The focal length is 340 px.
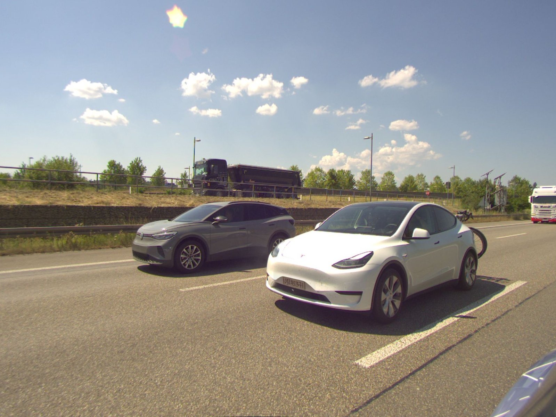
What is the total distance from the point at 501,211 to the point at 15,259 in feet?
183

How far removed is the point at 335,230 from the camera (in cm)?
588

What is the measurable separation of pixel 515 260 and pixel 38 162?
4634 cm

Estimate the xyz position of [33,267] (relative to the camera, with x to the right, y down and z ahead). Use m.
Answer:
(-5.91, 1.37, 8.01)

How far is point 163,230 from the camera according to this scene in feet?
25.8

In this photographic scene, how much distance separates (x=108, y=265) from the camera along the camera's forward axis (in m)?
8.49

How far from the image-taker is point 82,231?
37.8 feet

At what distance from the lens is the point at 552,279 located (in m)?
7.52

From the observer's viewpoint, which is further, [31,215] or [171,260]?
[31,215]

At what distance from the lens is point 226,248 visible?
8.28 meters

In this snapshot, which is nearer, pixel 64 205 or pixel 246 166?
pixel 64 205

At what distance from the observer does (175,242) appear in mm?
7526

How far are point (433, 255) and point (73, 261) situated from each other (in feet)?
27.8

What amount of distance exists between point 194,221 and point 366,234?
448 centimetres

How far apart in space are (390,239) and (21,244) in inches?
436

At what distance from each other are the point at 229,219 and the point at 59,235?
6.68m

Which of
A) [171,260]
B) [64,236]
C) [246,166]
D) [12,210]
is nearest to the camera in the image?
[171,260]

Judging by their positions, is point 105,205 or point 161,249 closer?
point 161,249

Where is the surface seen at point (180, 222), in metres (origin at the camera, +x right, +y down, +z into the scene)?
(-2.40, 0.32, 8.36)

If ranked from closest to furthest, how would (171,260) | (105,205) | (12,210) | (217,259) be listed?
(171,260) < (217,259) < (12,210) < (105,205)

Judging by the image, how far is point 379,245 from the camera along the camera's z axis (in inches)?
189

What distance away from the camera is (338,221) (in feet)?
21.1

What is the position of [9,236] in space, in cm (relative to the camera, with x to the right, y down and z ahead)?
(-818, 83, 1005)
